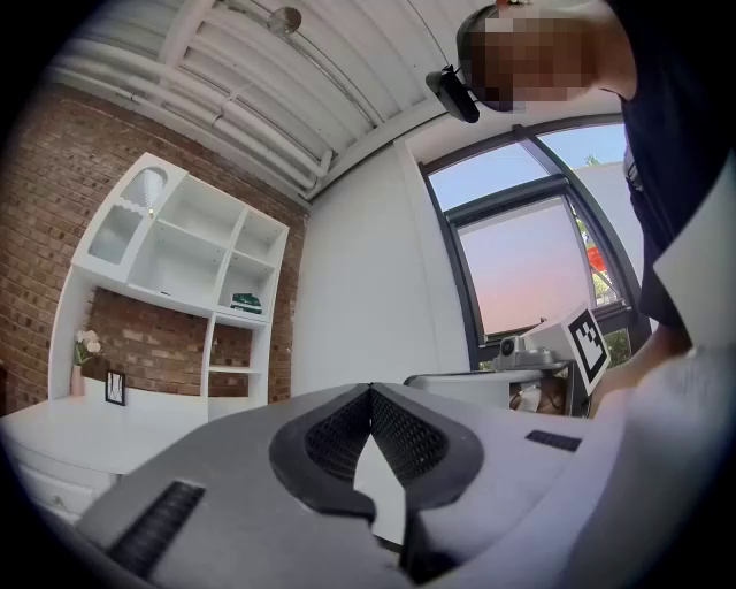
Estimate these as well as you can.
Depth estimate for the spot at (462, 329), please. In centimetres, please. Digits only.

63.3

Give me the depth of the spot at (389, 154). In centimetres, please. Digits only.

128.0

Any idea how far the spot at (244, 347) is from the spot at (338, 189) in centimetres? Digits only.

161.8

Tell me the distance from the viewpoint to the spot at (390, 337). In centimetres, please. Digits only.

80.7

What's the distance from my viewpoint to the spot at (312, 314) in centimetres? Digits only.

121.5

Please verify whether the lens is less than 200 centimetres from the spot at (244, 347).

Yes

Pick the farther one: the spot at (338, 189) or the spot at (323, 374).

spot at (338, 189)

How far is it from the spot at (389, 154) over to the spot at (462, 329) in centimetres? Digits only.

152.6

